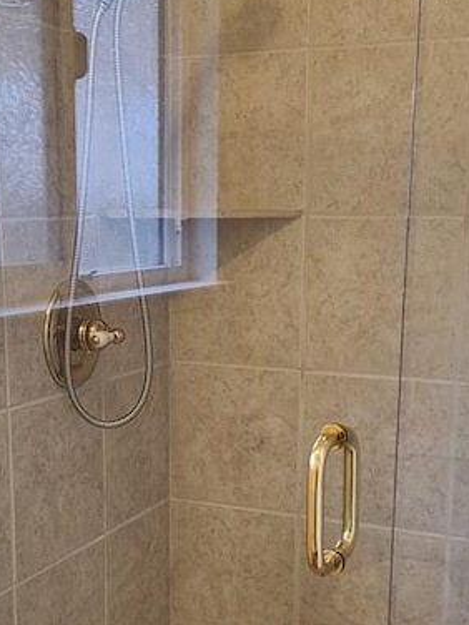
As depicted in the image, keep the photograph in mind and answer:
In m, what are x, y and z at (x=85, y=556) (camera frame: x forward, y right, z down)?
(1.88, -0.29, 0.47)

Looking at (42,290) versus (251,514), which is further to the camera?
(251,514)

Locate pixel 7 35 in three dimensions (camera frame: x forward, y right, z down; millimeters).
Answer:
(1652, -367, -442)

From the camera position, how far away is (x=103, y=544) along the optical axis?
1.94 metres

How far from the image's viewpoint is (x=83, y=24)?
1787 millimetres

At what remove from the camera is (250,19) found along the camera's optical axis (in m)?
2.00

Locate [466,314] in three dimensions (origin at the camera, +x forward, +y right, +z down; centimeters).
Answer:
(162, 36, 1)

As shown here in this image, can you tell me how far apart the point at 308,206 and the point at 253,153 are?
15 centimetres

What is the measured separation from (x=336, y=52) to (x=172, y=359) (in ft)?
2.21

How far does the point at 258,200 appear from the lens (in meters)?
2.04

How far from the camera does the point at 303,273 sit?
204 centimetres

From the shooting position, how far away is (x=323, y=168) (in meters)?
1.99

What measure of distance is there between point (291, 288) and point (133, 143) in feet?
1.41

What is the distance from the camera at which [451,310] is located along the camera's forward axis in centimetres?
165

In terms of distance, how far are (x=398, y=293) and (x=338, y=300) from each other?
5.0 inches

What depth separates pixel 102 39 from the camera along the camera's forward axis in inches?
71.8

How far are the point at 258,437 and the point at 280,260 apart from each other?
1.21ft

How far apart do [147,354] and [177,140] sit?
422 mm

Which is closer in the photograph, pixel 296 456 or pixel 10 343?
pixel 10 343

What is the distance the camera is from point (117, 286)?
1.88m

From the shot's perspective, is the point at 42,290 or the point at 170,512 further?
the point at 170,512
